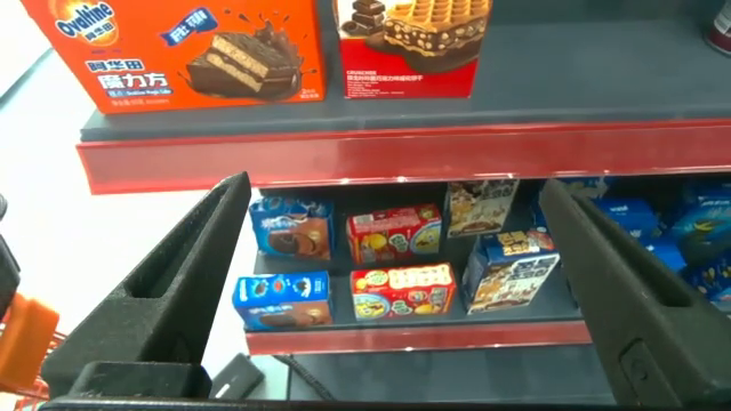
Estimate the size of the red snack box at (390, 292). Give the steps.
True size ≈ 14.2 cm
Opposite edges: (353, 296), (454, 287)
Apparent size = √((454 − 353)² + (296 − 287)²) = 101 px
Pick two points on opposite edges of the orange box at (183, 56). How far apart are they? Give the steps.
True size ≈ 16.6 cm
Opposite edges: (62, 56), (321, 56)
Apparent size = 321 − 62 = 259 px
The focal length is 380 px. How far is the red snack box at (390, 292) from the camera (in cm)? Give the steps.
Distance from the camera = focal length × true size / apparent size = 380 × 14.2 / 101 = 53.4 cm
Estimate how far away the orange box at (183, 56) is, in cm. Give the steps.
Distance from the camera = focal length × true size / apparent size = 380 × 16.6 / 259 = 24.4 cm
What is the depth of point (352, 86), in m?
0.264
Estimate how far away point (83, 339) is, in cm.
7.0
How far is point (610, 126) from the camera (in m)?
0.261
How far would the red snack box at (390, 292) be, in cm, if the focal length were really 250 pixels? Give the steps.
Distance from the camera = focal length × true size / apparent size = 250 × 14.2 / 101 = 35.1 cm
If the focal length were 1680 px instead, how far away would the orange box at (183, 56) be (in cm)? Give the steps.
Distance from the camera = focal length × true size / apparent size = 1680 × 16.6 / 259 = 107.7 cm
